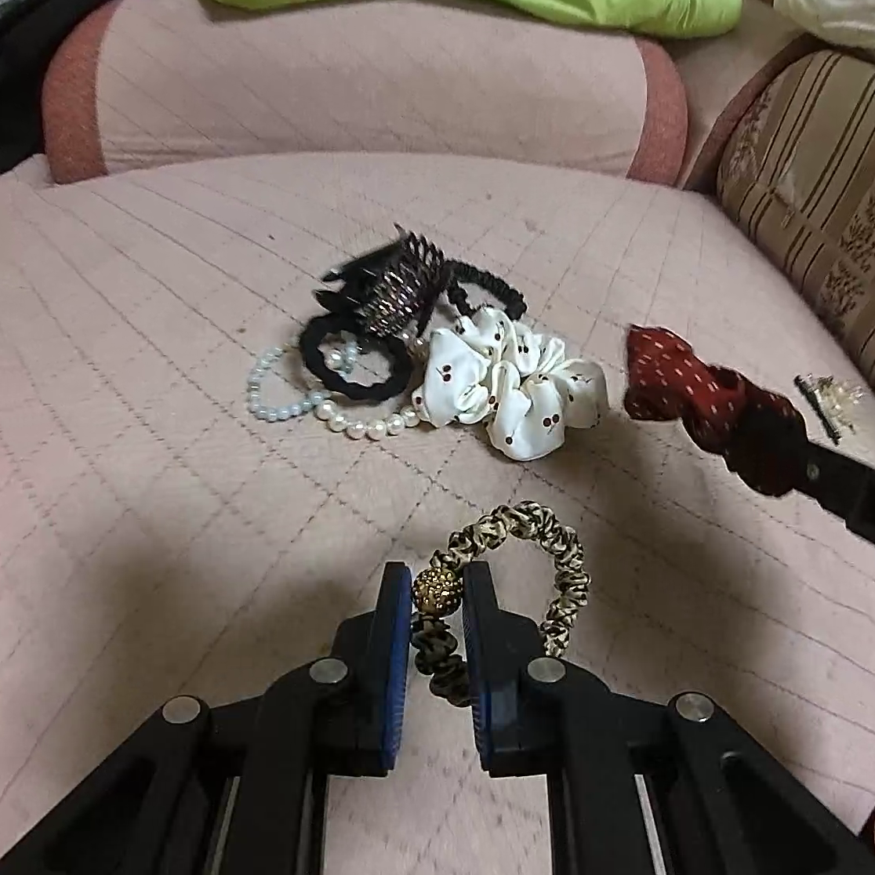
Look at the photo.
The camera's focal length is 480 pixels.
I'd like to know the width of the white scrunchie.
About 8.5 cm, judging by the image.

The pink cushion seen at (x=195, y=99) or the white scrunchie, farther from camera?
The pink cushion.

